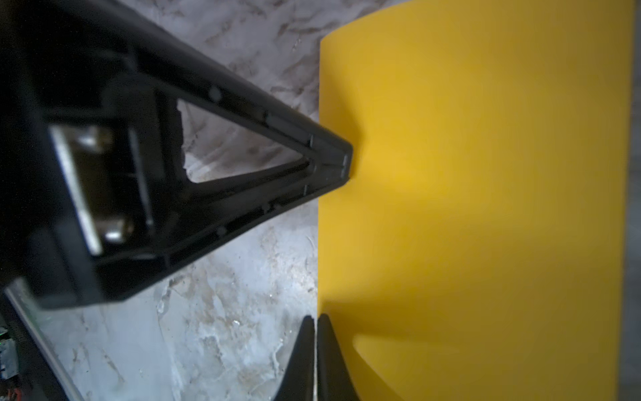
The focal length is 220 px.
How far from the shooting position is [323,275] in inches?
3.82

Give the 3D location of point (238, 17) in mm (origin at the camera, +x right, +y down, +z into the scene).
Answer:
(-42, -91, 120)

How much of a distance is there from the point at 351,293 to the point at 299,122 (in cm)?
6.5

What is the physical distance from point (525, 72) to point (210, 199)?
107mm

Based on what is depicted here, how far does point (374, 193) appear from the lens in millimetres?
87

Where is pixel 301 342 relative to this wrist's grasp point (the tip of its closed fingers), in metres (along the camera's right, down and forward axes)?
(-0.004, -0.005, -0.018)

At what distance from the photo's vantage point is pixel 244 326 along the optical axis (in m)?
0.124

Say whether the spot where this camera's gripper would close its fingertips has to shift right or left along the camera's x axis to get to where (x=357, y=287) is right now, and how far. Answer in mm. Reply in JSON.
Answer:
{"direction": "right", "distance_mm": 17}

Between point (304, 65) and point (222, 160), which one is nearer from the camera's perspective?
point (304, 65)

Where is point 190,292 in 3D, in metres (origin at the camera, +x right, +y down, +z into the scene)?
(-0.079, 0.055, 0.141)

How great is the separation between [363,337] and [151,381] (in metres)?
0.169

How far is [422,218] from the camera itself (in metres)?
0.080

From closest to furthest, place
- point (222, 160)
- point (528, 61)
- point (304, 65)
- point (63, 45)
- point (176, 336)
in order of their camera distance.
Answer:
1. point (63, 45)
2. point (528, 61)
3. point (304, 65)
4. point (222, 160)
5. point (176, 336)

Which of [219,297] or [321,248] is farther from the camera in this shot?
[219,297]

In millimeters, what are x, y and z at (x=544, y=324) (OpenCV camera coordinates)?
(71, 37, 70)

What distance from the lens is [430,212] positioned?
79 mm

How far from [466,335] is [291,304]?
0.073 metres

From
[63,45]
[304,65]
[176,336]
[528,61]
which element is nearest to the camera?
[63,45]

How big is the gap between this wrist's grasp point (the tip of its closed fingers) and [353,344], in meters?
0.017

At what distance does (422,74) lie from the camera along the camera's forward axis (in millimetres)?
78

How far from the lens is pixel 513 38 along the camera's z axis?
0.069m

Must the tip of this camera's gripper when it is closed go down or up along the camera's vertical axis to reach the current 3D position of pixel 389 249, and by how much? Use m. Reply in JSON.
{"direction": "up", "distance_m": 0.033}

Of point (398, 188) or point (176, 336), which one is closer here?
point (398, 188)

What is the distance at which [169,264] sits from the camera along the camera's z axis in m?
0.063

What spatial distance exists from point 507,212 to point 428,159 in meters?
0.028

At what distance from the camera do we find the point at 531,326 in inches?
2.80

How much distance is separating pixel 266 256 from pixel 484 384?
98mm
